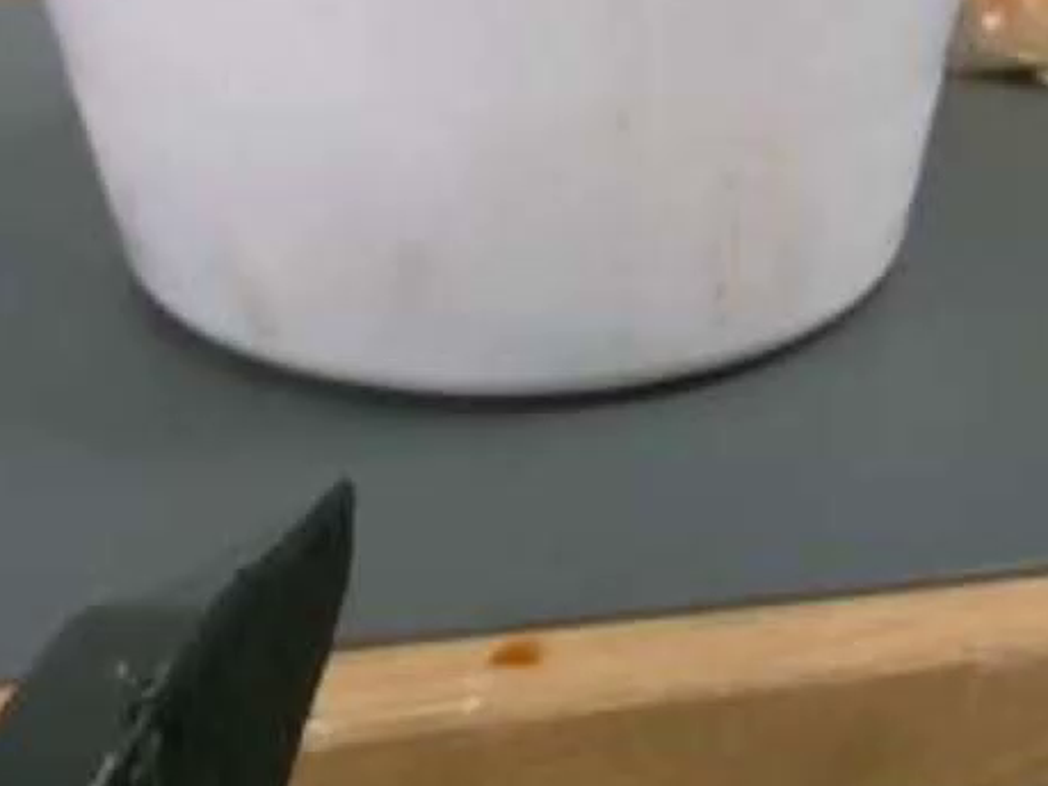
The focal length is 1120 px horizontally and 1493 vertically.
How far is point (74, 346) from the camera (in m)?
0.226
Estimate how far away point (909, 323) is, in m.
0.243
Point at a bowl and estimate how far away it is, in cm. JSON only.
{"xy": [510, 51], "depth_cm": 17.4}
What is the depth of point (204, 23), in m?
0.182
